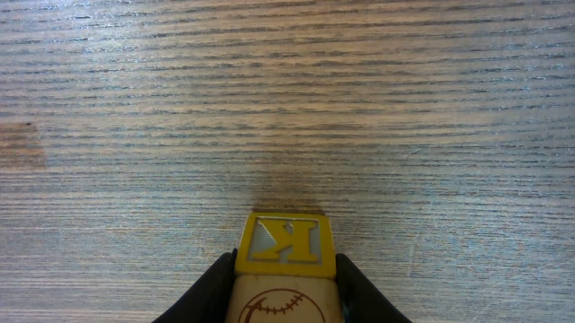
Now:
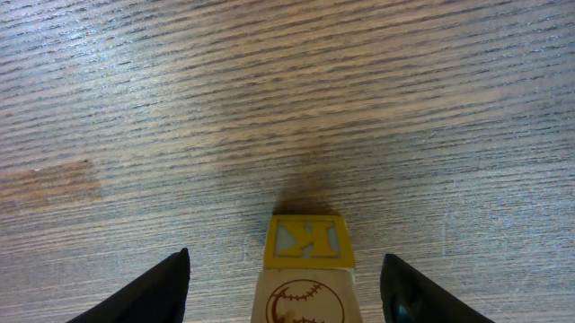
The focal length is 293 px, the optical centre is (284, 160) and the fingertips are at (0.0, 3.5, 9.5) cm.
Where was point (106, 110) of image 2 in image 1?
[56, 70]
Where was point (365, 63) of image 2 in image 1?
[355, 61]
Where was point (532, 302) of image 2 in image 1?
out of view
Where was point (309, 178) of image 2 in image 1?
[278, 179]
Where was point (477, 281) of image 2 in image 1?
[437, 305]
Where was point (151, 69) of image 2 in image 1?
[113, 30]
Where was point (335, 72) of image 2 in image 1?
[322, 66]
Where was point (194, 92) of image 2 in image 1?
[161, 65]
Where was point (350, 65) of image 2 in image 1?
[339, 61]
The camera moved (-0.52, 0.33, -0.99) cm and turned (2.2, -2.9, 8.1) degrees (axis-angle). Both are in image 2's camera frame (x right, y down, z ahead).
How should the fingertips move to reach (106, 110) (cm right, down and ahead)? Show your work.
In image 1: (56, 70)
Lens distortion: small
With the camera's turn undone = (56, 70) rotated by (-2.2, 2.9, -8.1) degrees = (72, 116)
Parallax in x = 72 - 106 = -34 px
Pixels from centre = 72 - 284 = -212 px
Depth = (focal length * move right - pixels from centre * move ahead) / parallax = (293 * (-0.52) - (-212) * (-0.99)) / (-34) = (-152.36 - 209.88) / (-34) = -362.24 / (-34) = 10.7 cm
Right of the camera = (x - centre x) * depth / focal length = (106 - 284) * 10.7 / 293 = -6.5 cm
Down from the camera = (y - centre y) * depth / focal length = (110 - 160) * 10.7 / 293 = -1.8 cm
From the fingertips = (right, down, depth) - fingertips = (-6.5, -1.8, 10.7) - (0.0, 3.5, 9.5) = (-6.5, -5.3, 1.2) cm
Would the fingertips close on that exact spot? no
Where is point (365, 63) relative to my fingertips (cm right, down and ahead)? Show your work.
In image 1: (355, 61)
Lens distortion: small
With the camera's turn undone = (355, 61) rotated by (-2.2, 2.9, -8.1) degrees = (356, 62)
Parallax in x = 356 - 365 = -9 px, too small to triangulate
Depth ~ 9.6 cm
Right of the camera = (x - centre x) * depth / focal length = (365 - 284) * 9.6 / 293 = 2.7 cm
Down from the camera = (y - centre y) * depth / focal length = (63 - 160) * 9.6 / 293 = -3.2 cm
From the fingertips = (right, down, depth) - fingertips = (2.7, -3.2, 9.6) - (0.0, 3.5, 9.5) = (2.7, -6.7, 0.1) cm
Would the fingertips close on that exact spot? no
